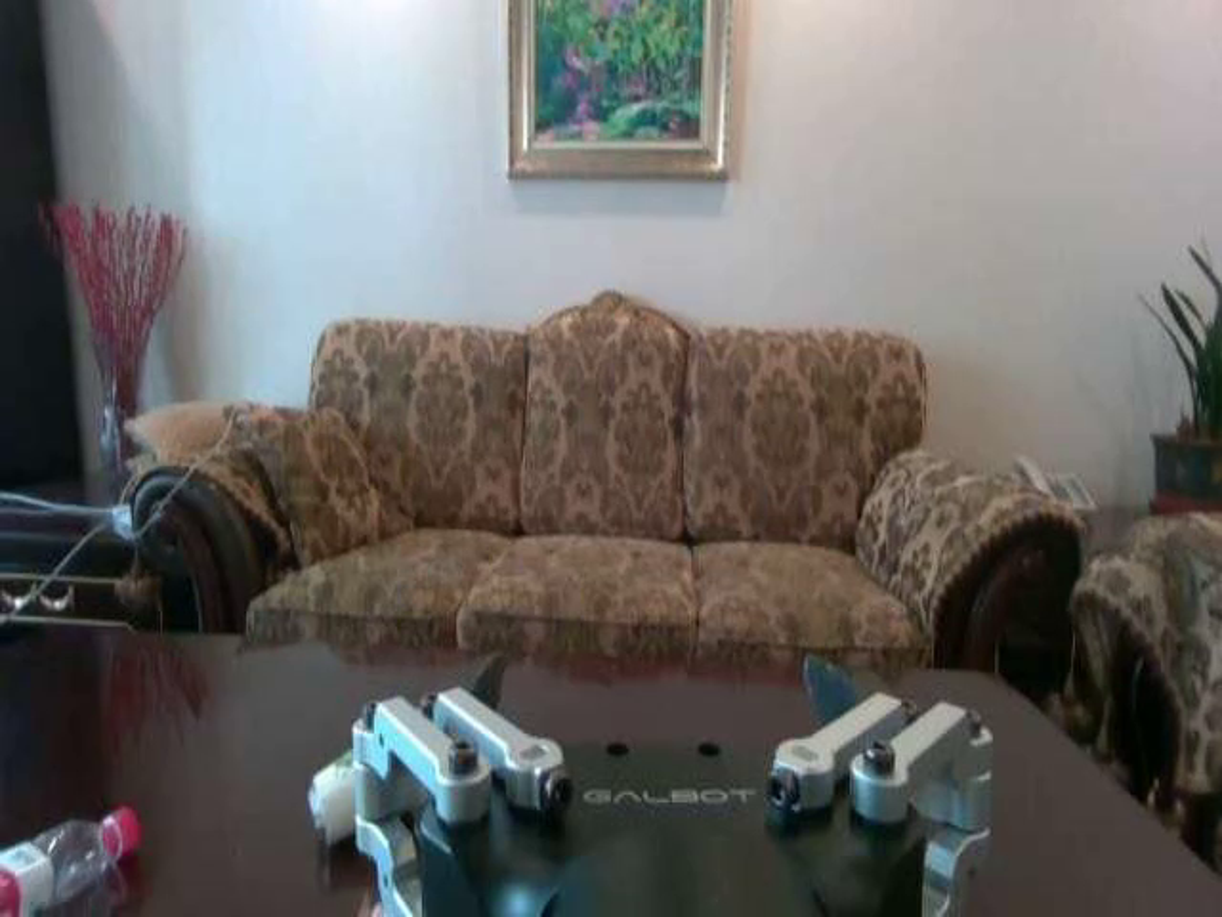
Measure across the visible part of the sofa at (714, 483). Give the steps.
Physical span ≈ 200.2 cm
Edges: (218, 453), (1061, 504)
Span in the image = √((1061 − 218)² + (504 − 453)²) = 845 px
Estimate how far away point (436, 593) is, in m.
1.48
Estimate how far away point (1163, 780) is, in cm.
112.2
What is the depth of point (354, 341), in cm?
205.4
